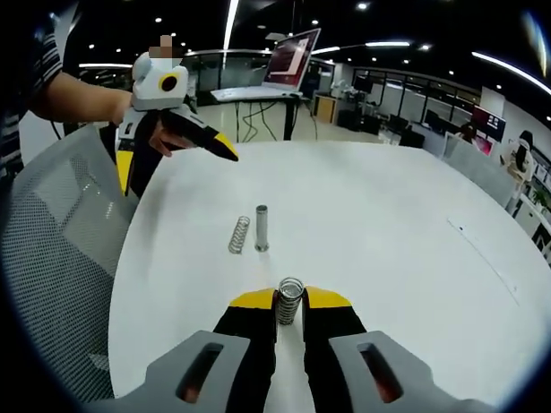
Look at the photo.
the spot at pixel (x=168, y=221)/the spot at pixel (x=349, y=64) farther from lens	The spot at pixel (x=349, y=64)
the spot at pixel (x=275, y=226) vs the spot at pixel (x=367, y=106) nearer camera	The spot at pixel (x=275, y=226)
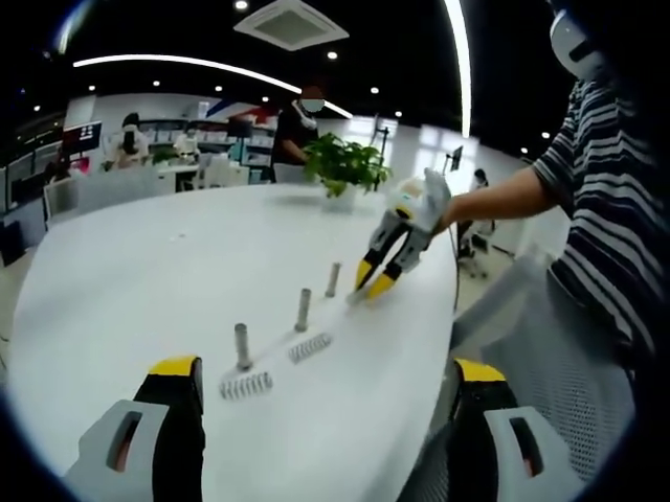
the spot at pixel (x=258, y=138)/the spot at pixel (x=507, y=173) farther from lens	The spot at pixel (x=258, y=138)
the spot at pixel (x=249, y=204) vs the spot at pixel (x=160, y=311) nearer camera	The spot at pixel (x=160, y=311)
